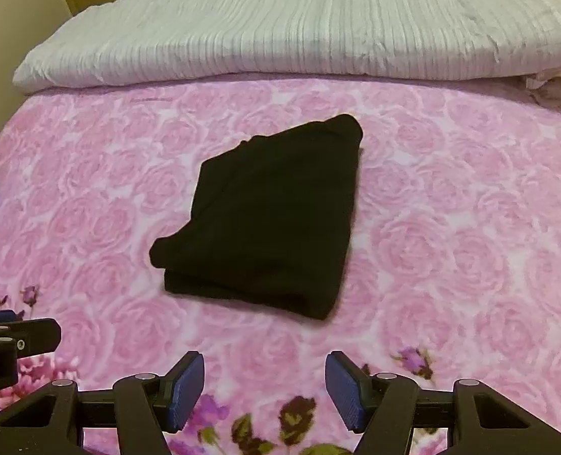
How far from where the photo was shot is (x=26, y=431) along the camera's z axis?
0.06 metres

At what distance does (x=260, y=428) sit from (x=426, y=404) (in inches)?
14.79

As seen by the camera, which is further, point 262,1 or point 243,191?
point 262,1

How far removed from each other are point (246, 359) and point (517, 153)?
661 mm

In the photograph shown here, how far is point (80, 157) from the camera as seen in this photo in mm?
803

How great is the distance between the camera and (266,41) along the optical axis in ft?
2.71

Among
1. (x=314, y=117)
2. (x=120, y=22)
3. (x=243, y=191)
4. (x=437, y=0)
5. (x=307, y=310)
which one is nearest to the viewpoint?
(x=307, y=310)

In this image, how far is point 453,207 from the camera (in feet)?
1.93

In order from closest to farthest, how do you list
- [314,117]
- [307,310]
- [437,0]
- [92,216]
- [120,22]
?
[307,310], [92,216], [314,117], [437,0], [120,22]

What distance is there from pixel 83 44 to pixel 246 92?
0.60 metres

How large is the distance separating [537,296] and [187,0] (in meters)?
1.29

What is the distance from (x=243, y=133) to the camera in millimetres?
765

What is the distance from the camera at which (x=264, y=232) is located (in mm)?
525

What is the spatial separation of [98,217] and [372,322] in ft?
1.73

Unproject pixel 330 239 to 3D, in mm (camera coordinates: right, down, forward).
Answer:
(69, 17, 520)

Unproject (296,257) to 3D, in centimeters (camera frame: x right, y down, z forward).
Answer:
(2.1, 4.0, 50.2)

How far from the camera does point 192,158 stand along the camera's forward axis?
29.05 inches

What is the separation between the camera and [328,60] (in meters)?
0.82

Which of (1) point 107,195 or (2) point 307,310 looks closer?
(2) point 307,310

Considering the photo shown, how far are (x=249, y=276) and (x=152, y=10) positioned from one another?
1.08 metres

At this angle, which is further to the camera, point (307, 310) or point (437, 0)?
point (437, 0)

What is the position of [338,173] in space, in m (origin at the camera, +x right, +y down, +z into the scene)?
(0.091, -0.086, 0.586)

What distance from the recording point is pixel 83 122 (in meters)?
0.90
